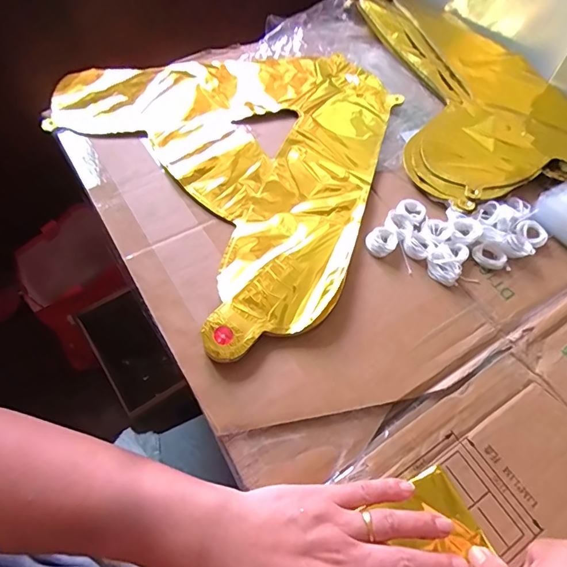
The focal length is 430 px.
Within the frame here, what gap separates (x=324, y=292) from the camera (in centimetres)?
36.8

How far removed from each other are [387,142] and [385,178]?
0.054m

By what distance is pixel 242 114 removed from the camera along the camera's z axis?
1.652ft

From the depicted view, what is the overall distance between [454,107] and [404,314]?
11.90 inches

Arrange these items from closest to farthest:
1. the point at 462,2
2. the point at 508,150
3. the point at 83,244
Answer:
the point at 508,150 < the point at 462,2 < the point at 83,244

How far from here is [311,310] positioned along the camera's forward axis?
1.168 feet

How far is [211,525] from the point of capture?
0.860 feet

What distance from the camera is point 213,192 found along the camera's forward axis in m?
0.435

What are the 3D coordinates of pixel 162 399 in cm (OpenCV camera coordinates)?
(-21.5, 20.7, 77.2)

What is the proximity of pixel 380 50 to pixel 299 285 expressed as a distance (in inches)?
16.53

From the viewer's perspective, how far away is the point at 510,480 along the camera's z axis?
317 mm

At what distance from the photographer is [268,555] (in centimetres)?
25.7

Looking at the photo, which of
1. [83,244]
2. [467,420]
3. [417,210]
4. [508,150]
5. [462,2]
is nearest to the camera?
[467,420]

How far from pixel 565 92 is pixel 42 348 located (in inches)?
48.48

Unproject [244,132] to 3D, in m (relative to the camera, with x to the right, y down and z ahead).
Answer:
(-0.045, -0.171, 0.494)

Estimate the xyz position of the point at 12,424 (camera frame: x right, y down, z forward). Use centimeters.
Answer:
(-17.6, 9.2, 28.2)

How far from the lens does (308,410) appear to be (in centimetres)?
33.2

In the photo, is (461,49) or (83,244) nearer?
(461,49)

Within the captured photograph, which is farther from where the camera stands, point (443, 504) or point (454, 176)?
point (454, 176)

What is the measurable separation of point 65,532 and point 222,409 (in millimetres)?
122

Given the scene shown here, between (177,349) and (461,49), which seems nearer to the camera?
(177,349)

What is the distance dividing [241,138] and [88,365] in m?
0.881

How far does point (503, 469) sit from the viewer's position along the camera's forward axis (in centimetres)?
32.0
